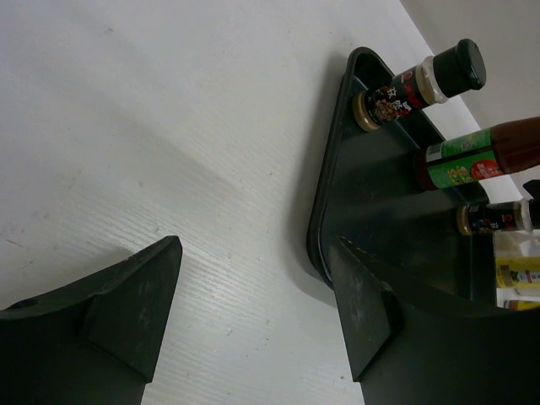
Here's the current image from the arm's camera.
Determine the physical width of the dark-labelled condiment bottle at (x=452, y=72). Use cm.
The true width of the dark-labelled condiment bottle at (x=452, y=72) is 3.5 cm.

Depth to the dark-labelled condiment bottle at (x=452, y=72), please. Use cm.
Along the camera's viewing axis, the dark-labelled condiment bottle at (x=452, y=72) is 25.2 cm out.

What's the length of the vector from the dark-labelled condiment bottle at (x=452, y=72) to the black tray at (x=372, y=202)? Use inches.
The dark-labelled condiment bottle at (x=452, y=72) and the black tray at (x=372, y=202) are 5.0 in apart.

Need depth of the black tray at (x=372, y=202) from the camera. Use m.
The z-distance from the camera to the black tray at (x=372, y=202) is 0.317 m.

